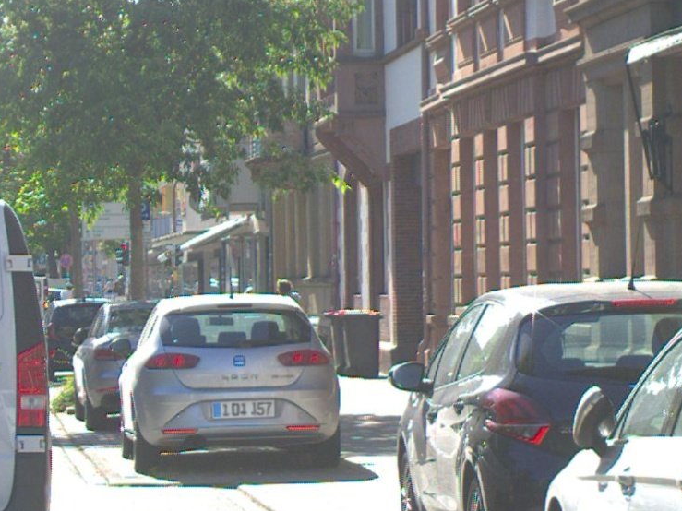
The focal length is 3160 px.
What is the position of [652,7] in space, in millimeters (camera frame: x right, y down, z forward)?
(3157, -2500, 32422)

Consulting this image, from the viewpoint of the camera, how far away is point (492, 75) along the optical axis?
41829mm

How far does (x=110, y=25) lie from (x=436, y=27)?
9.80 m

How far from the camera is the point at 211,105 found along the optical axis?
38.8 m

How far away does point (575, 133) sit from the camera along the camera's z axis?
123 ft

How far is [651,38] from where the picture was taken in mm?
32602

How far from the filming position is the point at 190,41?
126ft

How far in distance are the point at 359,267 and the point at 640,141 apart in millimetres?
25051

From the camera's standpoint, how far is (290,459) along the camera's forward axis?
1076 inches

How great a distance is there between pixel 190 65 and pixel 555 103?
510cm

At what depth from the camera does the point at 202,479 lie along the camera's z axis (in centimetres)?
2458

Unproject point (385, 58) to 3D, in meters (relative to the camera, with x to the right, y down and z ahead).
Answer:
(0.72, -3.19, 51.90)

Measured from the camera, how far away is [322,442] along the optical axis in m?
26.3

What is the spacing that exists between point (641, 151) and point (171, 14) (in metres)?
6.91

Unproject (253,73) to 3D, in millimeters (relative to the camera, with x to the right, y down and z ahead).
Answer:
(-1190, -2444, 42785)

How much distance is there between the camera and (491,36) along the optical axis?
1680 inches

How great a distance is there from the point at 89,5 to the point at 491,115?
604 centimetres
